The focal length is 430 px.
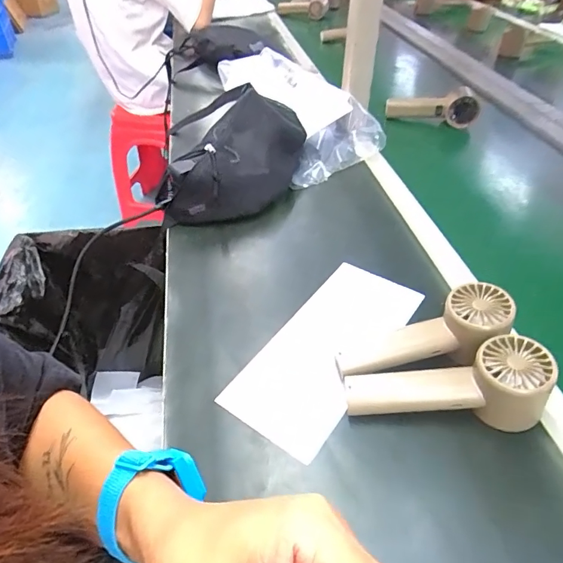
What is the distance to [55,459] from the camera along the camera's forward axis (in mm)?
276

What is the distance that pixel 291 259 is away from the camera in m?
0.520

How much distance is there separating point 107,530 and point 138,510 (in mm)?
34

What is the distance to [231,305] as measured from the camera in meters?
0.483

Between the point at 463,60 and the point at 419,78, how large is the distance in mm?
124

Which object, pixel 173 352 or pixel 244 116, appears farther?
pixel 244 116

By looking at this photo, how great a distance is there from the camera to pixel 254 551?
163 mm

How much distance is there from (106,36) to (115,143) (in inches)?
13.73

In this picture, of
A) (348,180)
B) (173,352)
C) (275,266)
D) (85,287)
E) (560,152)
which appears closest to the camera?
(173,352)

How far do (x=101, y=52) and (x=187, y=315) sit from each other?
1.241 m

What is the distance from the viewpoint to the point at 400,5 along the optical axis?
1.629 metres

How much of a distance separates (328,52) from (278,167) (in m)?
0.826

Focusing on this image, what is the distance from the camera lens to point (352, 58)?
3.984 feet

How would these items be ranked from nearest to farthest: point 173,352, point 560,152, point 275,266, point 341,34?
point 173,352
point 275,266
point 560,152
point 341,34

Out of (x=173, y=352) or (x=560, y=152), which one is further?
(x=560, y=152)

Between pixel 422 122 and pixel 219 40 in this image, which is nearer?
pixel 422 122

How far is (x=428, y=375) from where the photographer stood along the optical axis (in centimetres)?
36.1

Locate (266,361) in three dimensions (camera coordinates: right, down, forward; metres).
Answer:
(-0.015, 0.079, 0.426)

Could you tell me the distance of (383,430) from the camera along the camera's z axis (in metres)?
0.361

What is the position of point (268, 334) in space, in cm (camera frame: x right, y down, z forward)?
(-1.4, 5.5, 44.4)

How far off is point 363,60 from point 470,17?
41.4cm

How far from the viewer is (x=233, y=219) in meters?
0.569

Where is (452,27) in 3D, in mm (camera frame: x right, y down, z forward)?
(569, -846, 1437)
